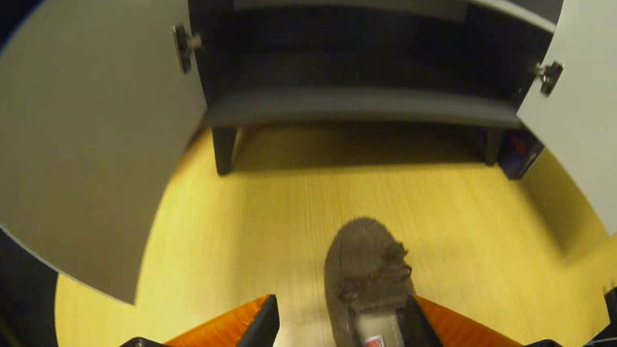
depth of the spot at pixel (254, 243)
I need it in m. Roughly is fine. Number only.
0.27
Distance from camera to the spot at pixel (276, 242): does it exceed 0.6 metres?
no
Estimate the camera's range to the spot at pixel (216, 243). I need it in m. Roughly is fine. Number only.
0.27
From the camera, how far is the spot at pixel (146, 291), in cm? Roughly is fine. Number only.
22
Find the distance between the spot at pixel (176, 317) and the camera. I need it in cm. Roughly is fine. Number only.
21
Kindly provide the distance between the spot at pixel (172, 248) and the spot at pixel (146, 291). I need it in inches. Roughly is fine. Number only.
3
